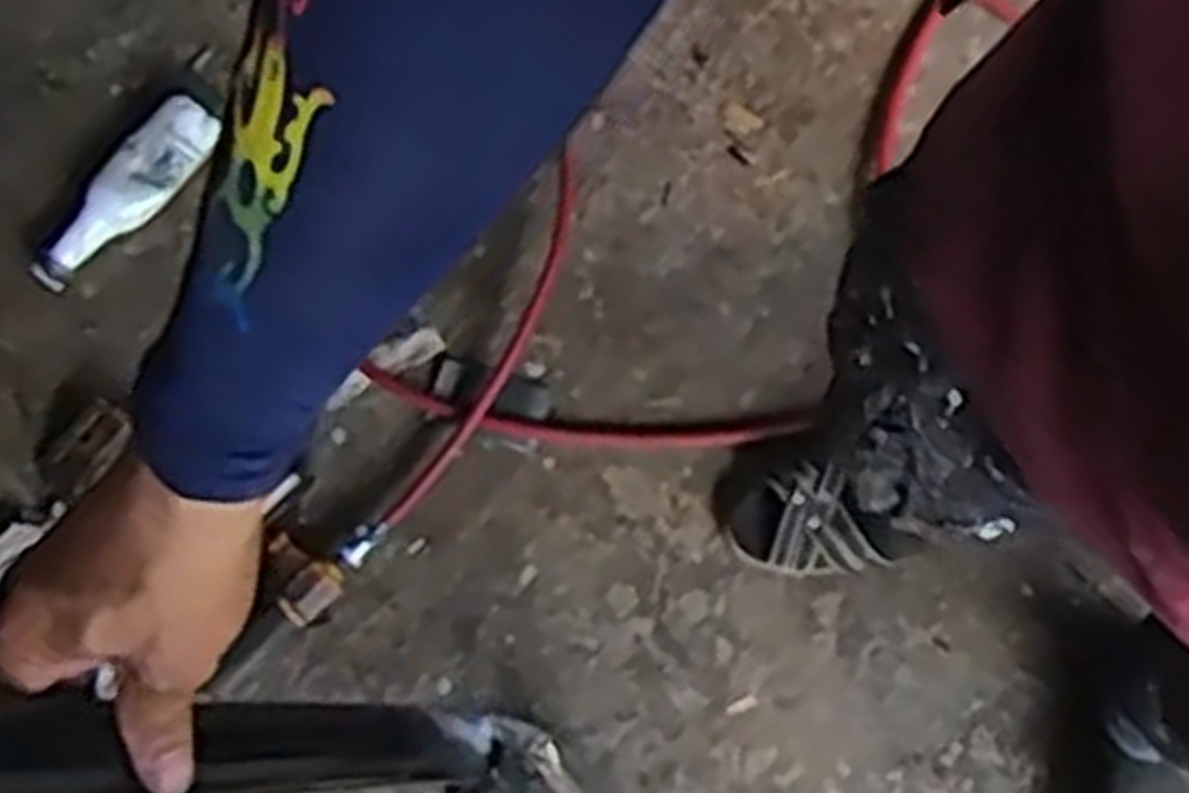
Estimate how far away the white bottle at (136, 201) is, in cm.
143.1
